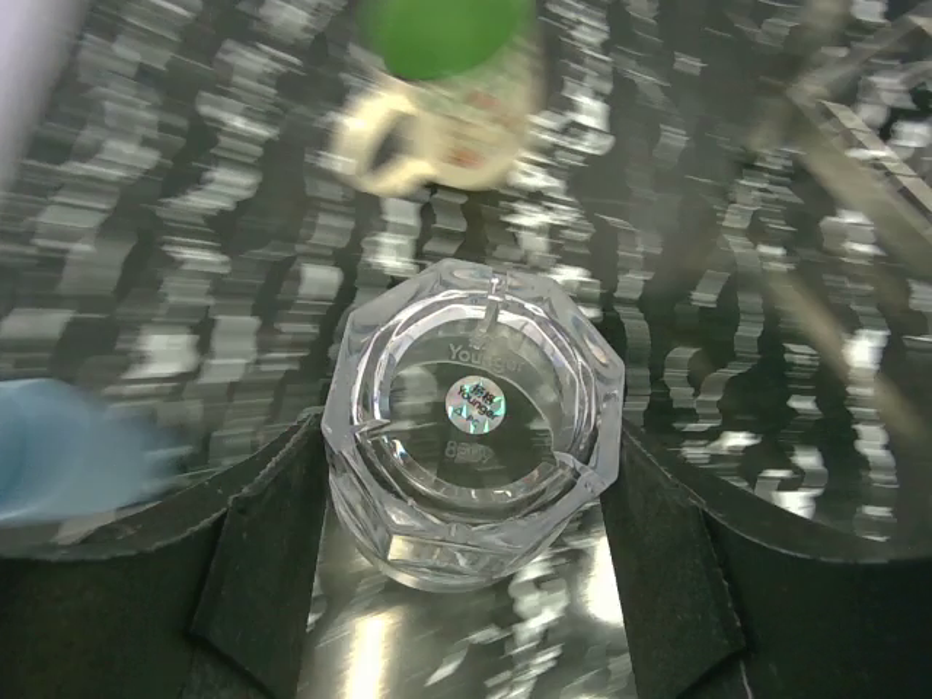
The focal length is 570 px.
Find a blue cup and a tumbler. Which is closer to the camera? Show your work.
Blue cup: pixel (58, 444), depth ≈ 30.2 cm
Tumbler: pixel (475, 401), depth ≈ 12.1 cm
Depths: 12.1 < 30.2
Closer to the camera: tumbler
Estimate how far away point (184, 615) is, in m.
0.07
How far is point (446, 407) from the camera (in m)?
0.12
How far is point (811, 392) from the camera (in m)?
0.35
